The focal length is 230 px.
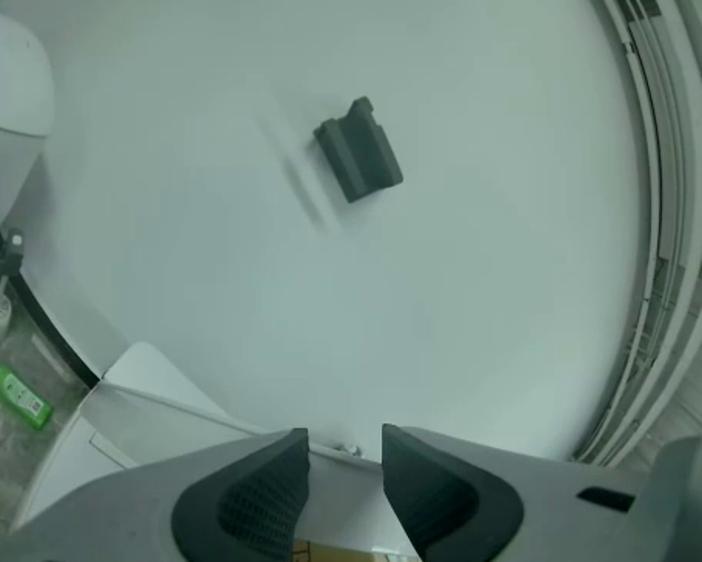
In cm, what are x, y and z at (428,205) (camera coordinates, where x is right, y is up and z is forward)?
(18.3, 18.1, 53.8)

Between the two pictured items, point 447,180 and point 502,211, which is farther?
point 502,211

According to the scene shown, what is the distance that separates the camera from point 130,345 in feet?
1.549

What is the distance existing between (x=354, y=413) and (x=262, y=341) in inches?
15.89

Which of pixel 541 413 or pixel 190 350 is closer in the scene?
pixel 190 350

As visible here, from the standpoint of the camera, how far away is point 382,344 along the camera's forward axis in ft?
2.065

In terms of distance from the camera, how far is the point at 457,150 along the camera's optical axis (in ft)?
1.673

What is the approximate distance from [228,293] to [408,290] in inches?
17.45

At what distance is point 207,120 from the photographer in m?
0.389

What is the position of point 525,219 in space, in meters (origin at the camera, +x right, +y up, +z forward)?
(0.513, 0.196, 0.603)

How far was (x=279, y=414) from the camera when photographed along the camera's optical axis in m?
0.634

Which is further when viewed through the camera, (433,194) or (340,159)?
(433,194)

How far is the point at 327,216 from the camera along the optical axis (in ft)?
1.642

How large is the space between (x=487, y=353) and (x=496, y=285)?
0.259m

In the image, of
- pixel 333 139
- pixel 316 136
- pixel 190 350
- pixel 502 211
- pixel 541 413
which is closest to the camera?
pixel 333 139

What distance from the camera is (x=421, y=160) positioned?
503 millimetres

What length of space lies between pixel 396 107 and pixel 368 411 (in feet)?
2.816

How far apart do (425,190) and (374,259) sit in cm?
20.2

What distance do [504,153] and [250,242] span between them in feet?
2.208

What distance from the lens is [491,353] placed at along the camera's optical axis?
0.741 meters

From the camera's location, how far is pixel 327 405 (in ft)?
2.162

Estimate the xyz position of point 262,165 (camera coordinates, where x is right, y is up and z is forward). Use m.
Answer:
(-0.176, 0.241, 0.443)

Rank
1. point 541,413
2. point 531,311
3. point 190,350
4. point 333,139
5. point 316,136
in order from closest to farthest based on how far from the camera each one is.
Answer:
1. point 333,139
2. point 316,136
3. point 190,350
4. point 531,311
5. point 541,413
